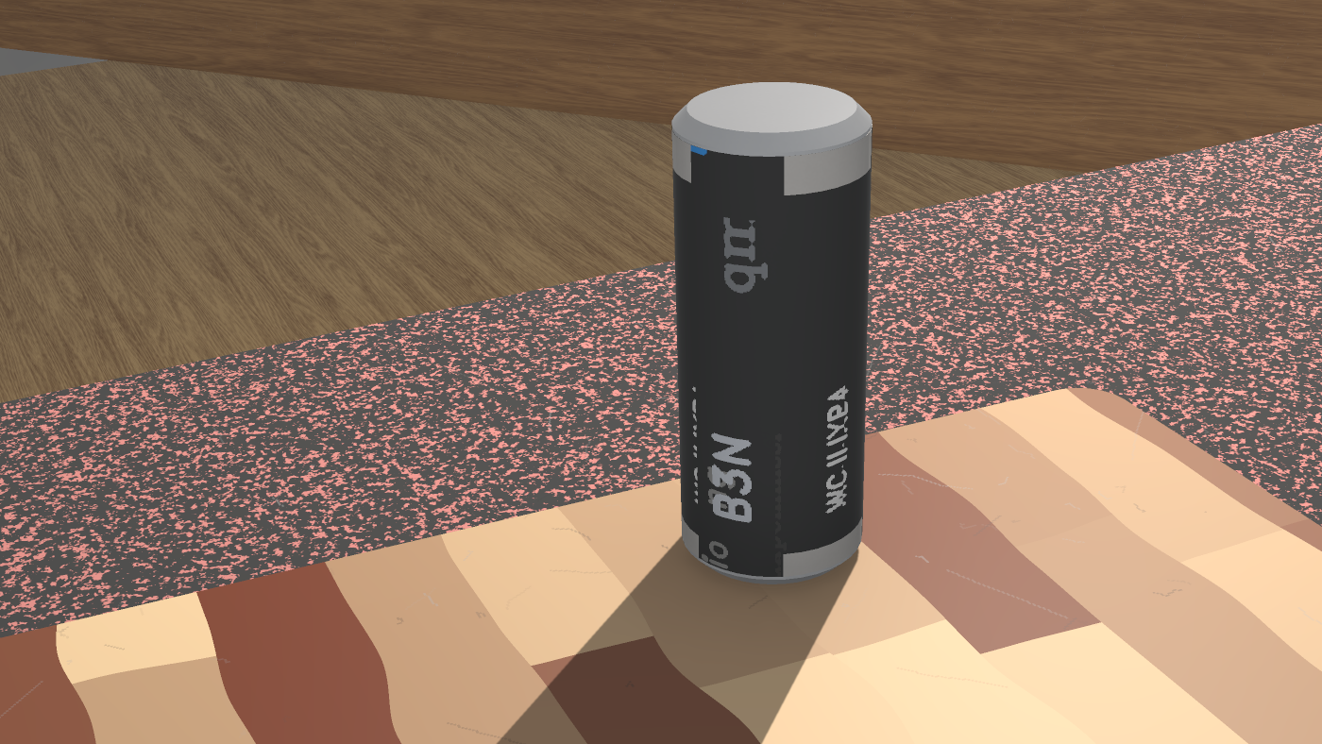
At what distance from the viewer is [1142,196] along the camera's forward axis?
0.803m

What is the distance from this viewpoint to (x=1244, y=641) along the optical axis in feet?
1.592

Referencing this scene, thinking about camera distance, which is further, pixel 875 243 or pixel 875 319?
pixel 875 243

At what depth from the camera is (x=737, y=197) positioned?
465 millimetres

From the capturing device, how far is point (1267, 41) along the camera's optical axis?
3.385 meters

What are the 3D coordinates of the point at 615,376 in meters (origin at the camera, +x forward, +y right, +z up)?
(0.650, -0.016, -0.002)

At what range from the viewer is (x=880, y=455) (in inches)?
23.05

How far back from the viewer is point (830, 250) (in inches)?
18.64

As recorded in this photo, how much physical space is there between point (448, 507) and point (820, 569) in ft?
0.409

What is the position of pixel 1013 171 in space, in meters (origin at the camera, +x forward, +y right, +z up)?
(3.654, 0.709, 0.404)

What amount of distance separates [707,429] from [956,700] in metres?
0.099

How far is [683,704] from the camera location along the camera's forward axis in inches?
18.36

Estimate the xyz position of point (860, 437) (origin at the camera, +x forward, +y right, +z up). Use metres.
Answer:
(0.511, 0.056, -0.018)

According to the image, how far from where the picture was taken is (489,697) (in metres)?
0.471

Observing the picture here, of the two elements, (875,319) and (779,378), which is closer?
(779,378)

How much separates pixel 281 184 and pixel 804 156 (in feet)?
11.009

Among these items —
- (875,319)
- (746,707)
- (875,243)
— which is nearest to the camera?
(746,707)

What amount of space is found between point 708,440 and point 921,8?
10.722 feet

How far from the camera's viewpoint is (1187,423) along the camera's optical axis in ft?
1.987

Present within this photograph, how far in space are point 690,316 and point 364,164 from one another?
3.393 m

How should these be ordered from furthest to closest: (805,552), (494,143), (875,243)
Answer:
(494,143) → (875,243) → (805,552)

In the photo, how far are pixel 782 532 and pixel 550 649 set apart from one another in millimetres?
72
